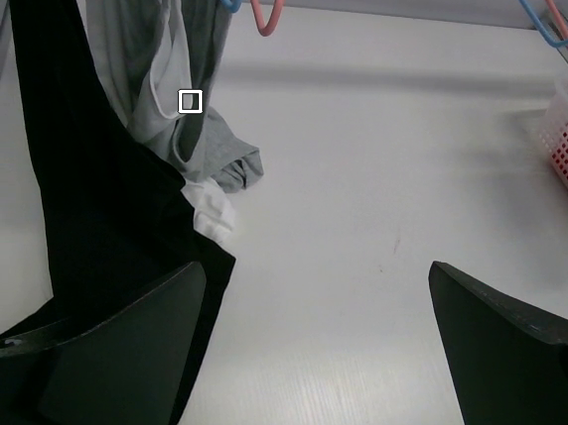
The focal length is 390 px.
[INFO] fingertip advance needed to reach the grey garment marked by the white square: 19 cm
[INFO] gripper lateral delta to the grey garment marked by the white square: 10 cm to the left
